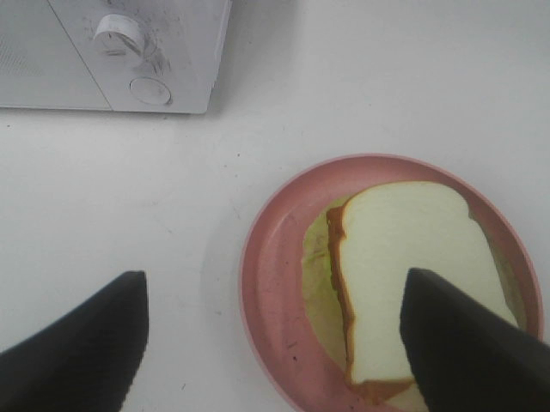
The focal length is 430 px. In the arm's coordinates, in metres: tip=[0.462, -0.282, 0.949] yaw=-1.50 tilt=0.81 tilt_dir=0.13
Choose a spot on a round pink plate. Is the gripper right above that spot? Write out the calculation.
Round pink plate: at (306, 377)
Going straight down, the gripper lands at: (284, 357)
Gap right in the picture ≈ 0.014 m
Gap up in the picture ≈ -0.013 m
Picture right, in the arm's axes = (cos(yaw), sin(yaw)) = (cos(-1.50), sin(-1.50)) = (0.071, -0.997)
Picture up, in the arm's axes = (-sin(yaw), cos(yaw)) = (0.997, 0.071)
Move = gap right · picture right + gap up · picture up = 0.014 · (0.071, -0.997) + (-0.013) · (0.997, 0.071) = (-0.012, -0.015) m
New position = tip + move = (0.462, -0.282) + (-0.012, -0.015) = (0.450, -0.297) m
Length of the move = √((-0.012)² + (-0.015)²) = 0.019 m
Lined up (within 0.02 m)? 0.019 < 0.02, so yes
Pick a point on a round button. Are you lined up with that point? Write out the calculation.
Round button: at (146, 89)
Going straight down, the gripper lands at: (284, 357)
Gap right in the picture ≈ -0.118 m
Gap up in the picture ≈ 0.219 m
Picture right, in the arm's axes = (cos(yaw), sin(yaw)) = (cos(-1.50), sin(-1.50)) = (0.071, -0.997)
Picture up, in the arm's axes = (-sin(yaw), cos(yaw)) = (0.997, 0.071)
Move = gap right · picture right + gap up · picture up = -0.118 · (0.071, -0.997) + 0.219 · (0.997, 0.071) = (0.210, 0.133) m
New position = tip + move = (0.462, -0.282) + (0.210, 0.133) = (0.672, -0.149) m
Length of the move = √(0.210² + 0.133²) = 0.249 m
Lined up (within 0.02 m)? 0.249 ≥ 0.02, so no
